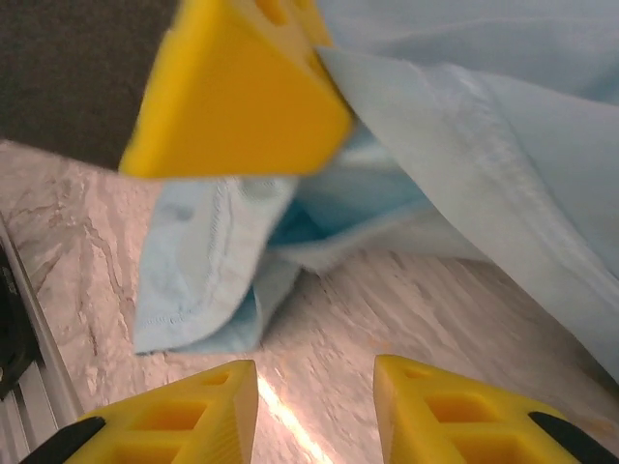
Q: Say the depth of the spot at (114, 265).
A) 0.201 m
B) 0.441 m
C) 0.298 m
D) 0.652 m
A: C) 0.298 m
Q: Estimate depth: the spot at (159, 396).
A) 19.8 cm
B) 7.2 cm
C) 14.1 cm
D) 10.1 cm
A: B) 7.2 cm
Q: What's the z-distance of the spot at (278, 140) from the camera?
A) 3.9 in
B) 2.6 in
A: B) 2.6 in
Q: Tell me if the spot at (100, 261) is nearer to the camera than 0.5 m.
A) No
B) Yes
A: B) Yes
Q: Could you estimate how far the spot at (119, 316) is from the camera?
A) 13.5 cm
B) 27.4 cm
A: B) 27.4 cm
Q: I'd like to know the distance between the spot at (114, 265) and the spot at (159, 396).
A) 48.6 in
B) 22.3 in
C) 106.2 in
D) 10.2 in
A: D) 10.2 in
